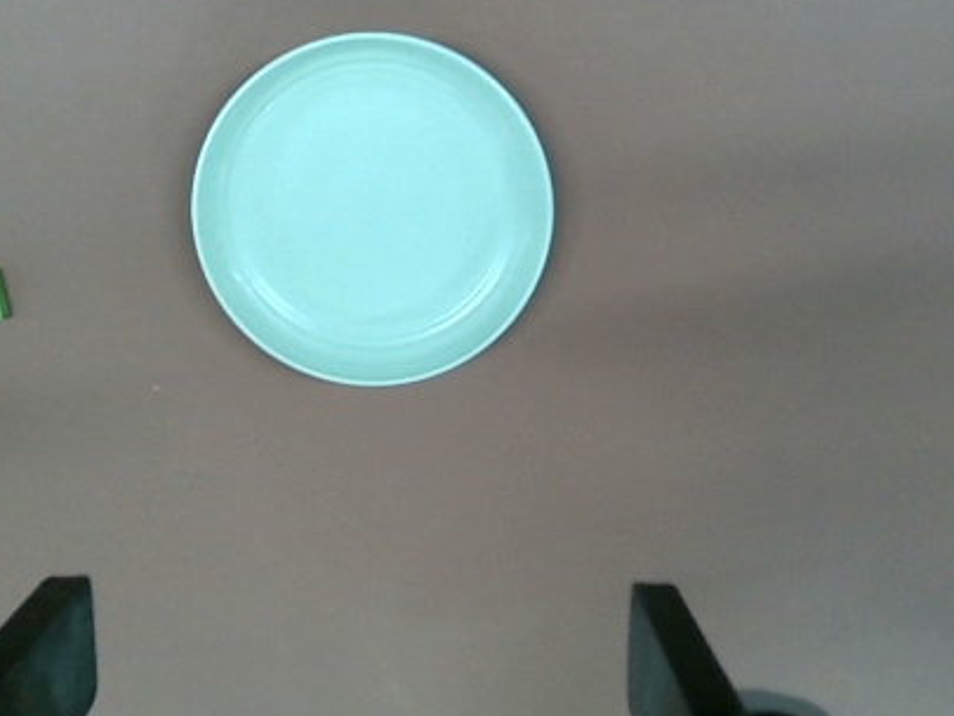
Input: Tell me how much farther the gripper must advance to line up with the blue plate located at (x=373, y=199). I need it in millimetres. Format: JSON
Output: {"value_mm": 366}
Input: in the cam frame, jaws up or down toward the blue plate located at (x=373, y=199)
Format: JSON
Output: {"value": "up"}
